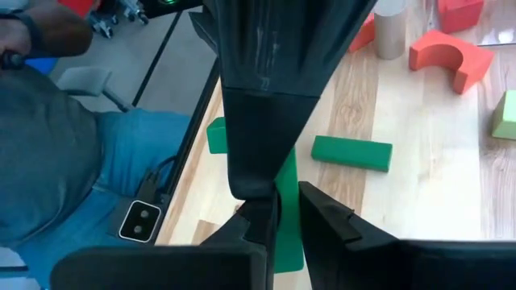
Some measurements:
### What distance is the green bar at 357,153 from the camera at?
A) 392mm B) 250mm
B)

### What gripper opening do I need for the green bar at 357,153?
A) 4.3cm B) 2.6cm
B)

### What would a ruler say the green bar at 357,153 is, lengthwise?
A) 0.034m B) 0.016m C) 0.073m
C)

